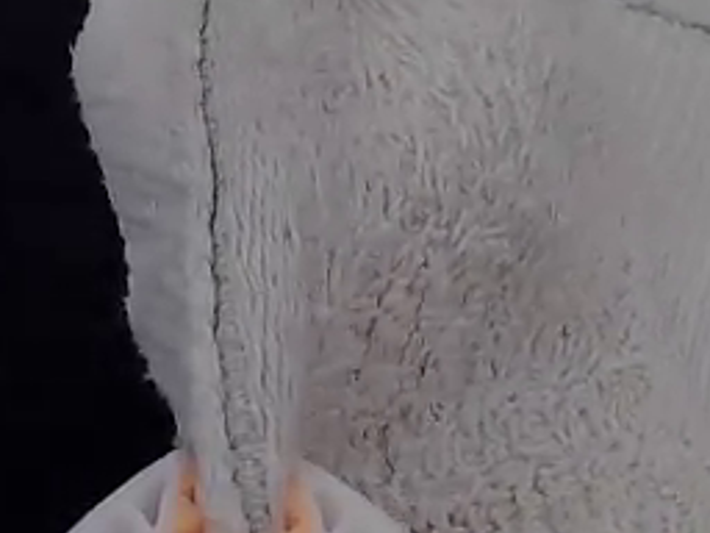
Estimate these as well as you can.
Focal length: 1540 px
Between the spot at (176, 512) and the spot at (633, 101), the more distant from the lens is the spot at (633, 101).
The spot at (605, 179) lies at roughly 23 centimeters from the camera.
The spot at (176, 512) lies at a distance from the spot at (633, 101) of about 11 centimeters.
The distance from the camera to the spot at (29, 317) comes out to 19 centimeters.
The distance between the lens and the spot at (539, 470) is 21 centimeters.
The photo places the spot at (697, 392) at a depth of 22 centimeters.
